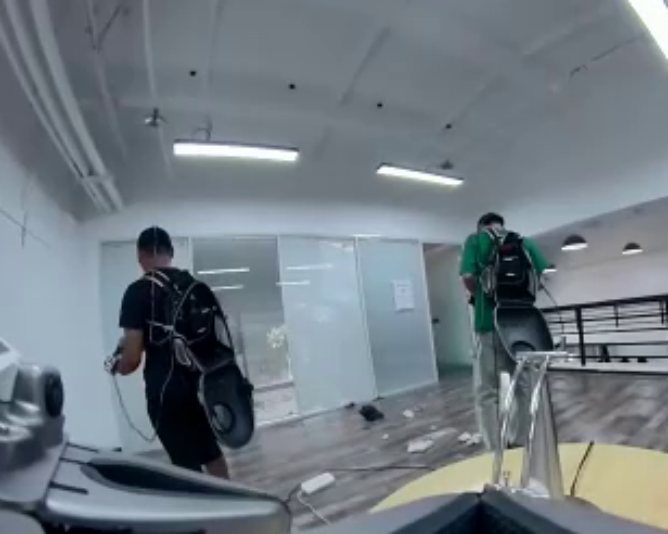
Question: Estimate the distance from the camera to point (224, 90).
1) 16.29 m
2) 7.88 m
3) 3.81 m
4) 1.84 m
Answer: 3)

Question: How far does point (300, 313) sit from point (224, 90)?
1) 4.34 m
2) 1.81 m
3) 2.80 m
4) 1.17 m
Answer: 3)

Question: How far into the scene is point (358, 148), counting from the camera?
1) 4.89 m
2) 3.10 m
Answer: 1)

Question: From where this photo was taken, how far away is point (512, 461)?
1) 0.99 m
2) 0.49 m
Answer: 2)

Question: Between point (458, 207) and point (476, 44), which is further from where the shot was taken?
1) point (476, 44)
2) point (458, 207)
Answer: 2)

Question: Camera distance of point (300, 313)?
1) 8.61 m
2) 4.54 m
Answer: 2)

Question: How far is point (406, 344) located from point (458, 207)?
1) 5.22 m
2) 2.72 m
Answer: 2)

Question: Depth to point (406, 344), please.
1) 9.50 m
2) 4.80 m
Answer: 2)

